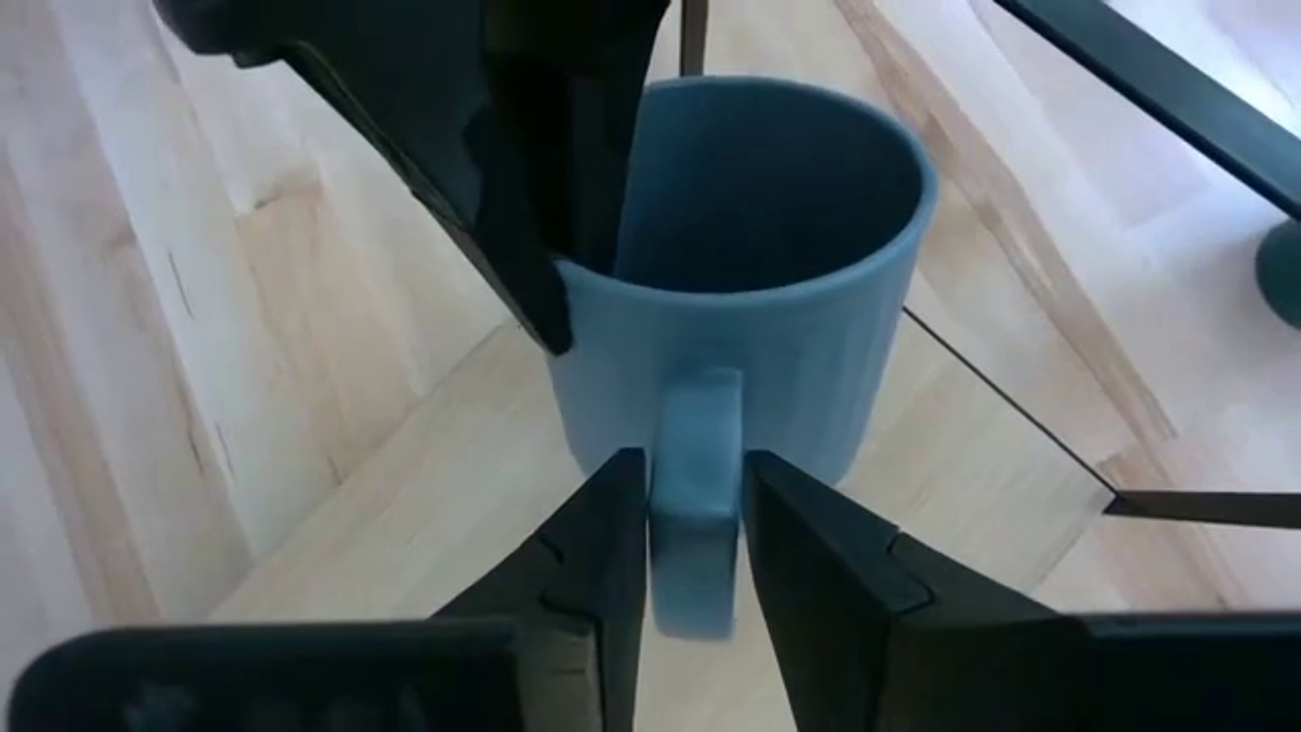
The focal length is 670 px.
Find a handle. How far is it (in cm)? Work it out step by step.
Position in the image: (698, 448)
Endpoints: (687, 636), (702, 370)
Size in pixels = √((702 - 687)² + (636 - 370)²) = 266 px
True size ≈ 4.4 cm
Depth = focal length · true size / size in pixels = 670 · 4.4 / 266 = 11.1 cm
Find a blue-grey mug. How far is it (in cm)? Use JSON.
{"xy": [734, 324], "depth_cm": 11.4}
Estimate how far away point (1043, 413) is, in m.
0.272
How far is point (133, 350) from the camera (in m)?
0.296
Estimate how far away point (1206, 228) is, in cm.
28.2
